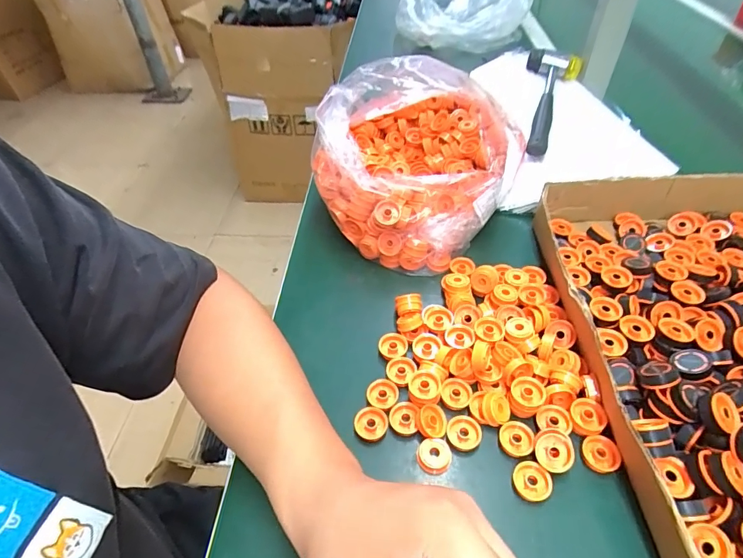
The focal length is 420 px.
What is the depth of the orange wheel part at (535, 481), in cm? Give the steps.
Edges: (532, 460), (532, 502)
Physical size ≈ 3.0 cm
Apparent size = 502 - 460 = 42 px
Distance from the camera = focal length * physical size / apparent size = 420 * 3.0 / 42 = 30.0 cm
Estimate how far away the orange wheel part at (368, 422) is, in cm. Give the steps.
Edges: (370, 406), (370, 442)
Physical size ≈ 2.9 cm
Apparent size = 442 - 406 = 36 px
Distance from the camera = focal length * physical size / apparent size = 420 * 2.9 / 36 = 33.8 cm
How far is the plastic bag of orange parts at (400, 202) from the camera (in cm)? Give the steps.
Edges: (329, 88), (480, 230)
Physical size ≈ 23.1 cm
Apparent size = sqrt((480 - 329)^2 + (230 - 88)^2) = 207 px
Distance from the camera = focal length * physical size / apparent size = 420 * 23.1 / 207 = 46.9 cm
